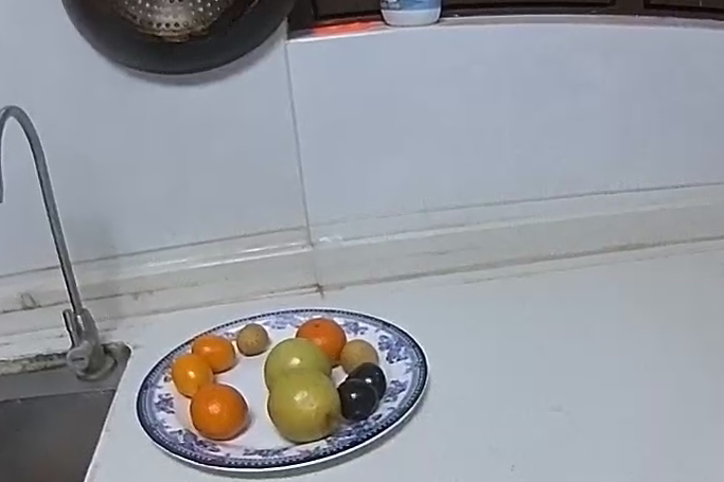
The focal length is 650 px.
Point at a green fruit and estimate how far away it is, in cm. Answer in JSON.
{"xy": [301, 402], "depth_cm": 41.2}
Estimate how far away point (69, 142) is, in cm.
58.1
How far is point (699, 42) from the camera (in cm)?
58.4
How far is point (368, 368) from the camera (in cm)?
46.1
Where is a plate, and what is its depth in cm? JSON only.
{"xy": [260, 449], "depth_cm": 42.1}
